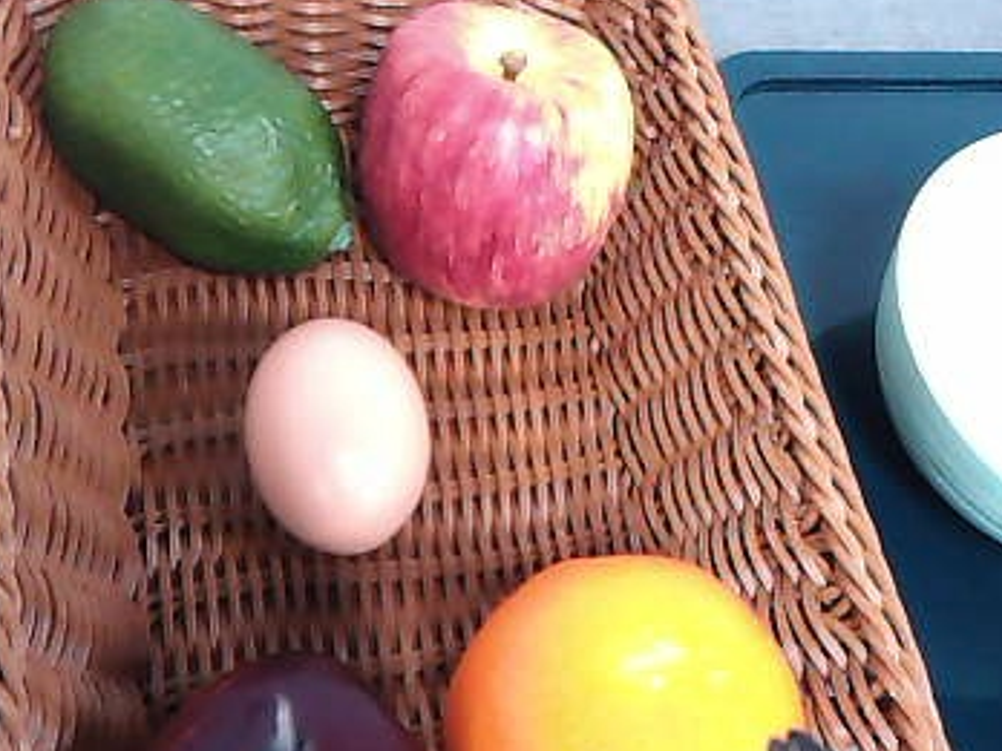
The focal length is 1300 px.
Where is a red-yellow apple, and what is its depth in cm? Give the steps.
Position in the image: (499, 119)
Opposite edges: (465, 300), (522, 12)
Size in pixels = sqrt((522 - 465)**2 + (300 - 12)**2) = 294 px
True size ~ 7.5 cm
Distance = focal length * true size / size in pixels = 1300 * 7.5 / 294 = 33.2 cm
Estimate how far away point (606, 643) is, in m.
0.269
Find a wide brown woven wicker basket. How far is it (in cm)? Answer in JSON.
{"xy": [646, 412], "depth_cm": 35.5}
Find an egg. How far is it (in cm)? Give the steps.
Position in the image: (332, 421)
Opposite edges: (336, 320), (336, 553)
Size in pixels = 553 - 320 = 233 px
True size ~ 5.6 cm
Distance = focal length * true size / size in pixels = 1300 * 5.6 / 233 = 31.2 cm
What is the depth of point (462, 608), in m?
0.330
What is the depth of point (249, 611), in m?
0.319
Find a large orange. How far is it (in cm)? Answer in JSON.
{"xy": [620, 700], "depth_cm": 26.4}
